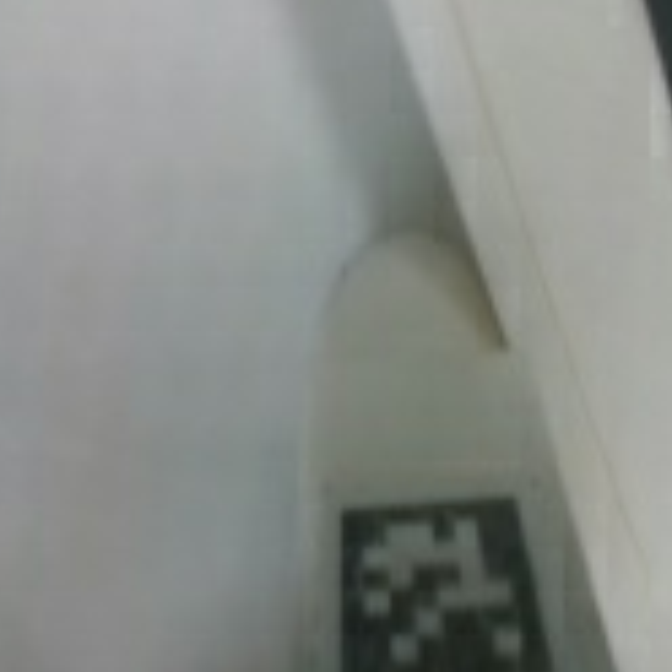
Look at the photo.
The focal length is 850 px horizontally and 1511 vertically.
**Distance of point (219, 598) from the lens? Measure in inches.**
6

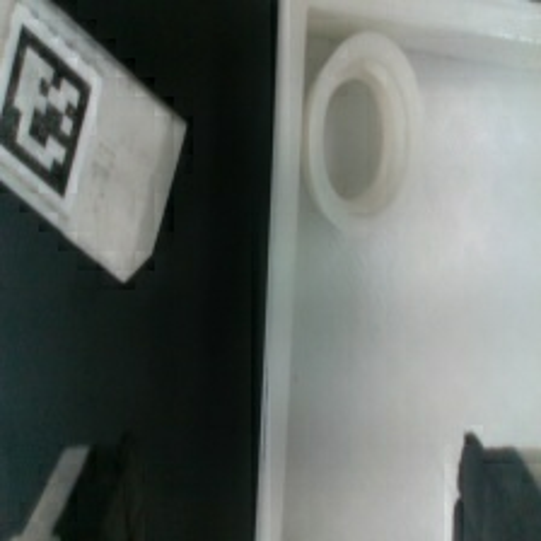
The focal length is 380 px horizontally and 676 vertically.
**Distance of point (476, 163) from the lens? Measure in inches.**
5

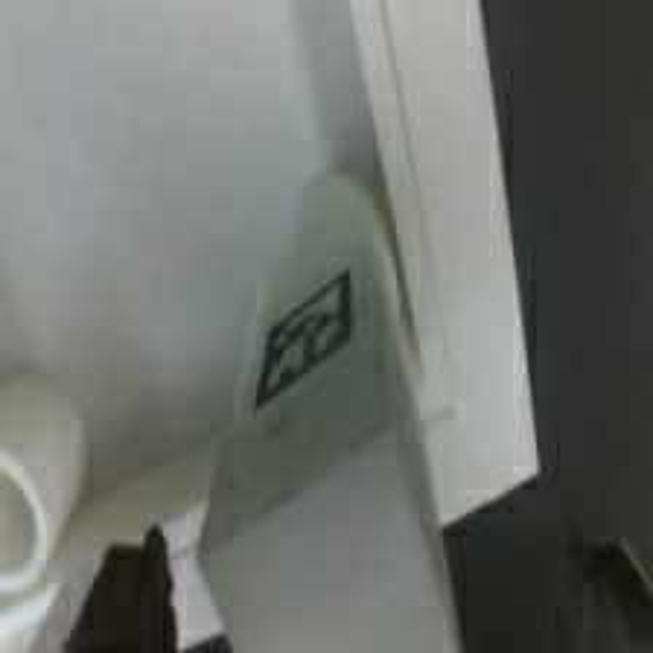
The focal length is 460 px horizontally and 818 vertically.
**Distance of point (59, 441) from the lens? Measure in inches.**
6

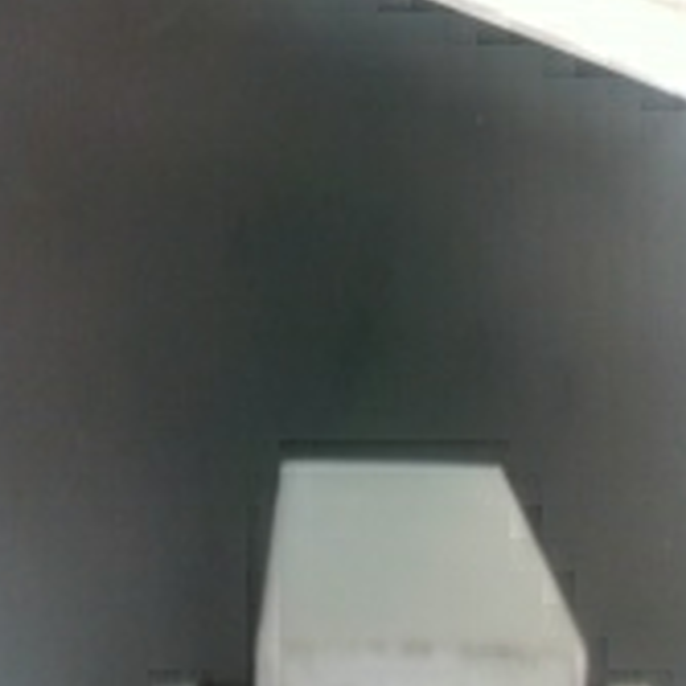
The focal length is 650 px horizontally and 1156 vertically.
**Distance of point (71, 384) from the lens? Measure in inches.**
6

